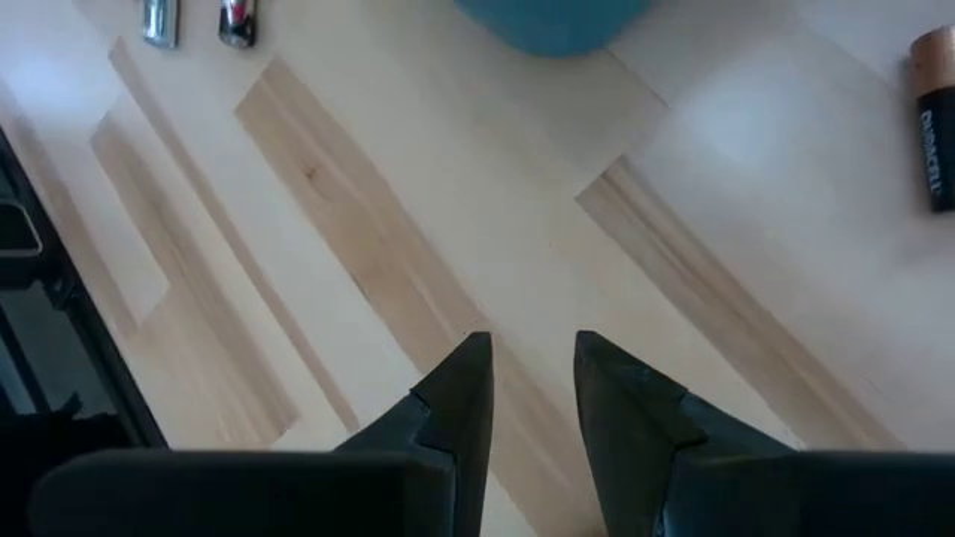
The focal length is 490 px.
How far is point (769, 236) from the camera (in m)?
0.149
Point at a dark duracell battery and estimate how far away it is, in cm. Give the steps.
Position in the image: (927, 67)
Endpoints: (932, 32), (932, 208)
Apparent size = 208 - 32 = 176 px
Real size ≈ 4.6 cm
Distance from the camera = focal length * real size / apparent size = 490 * 4.6 / 176 = 12.8 cm
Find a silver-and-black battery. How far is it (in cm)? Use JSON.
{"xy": [243, 39], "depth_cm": 22.6}
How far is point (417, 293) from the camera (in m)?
0.196
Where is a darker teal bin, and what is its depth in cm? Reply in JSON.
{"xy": [548, 27], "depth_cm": 14.3}
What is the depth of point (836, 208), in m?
0.143
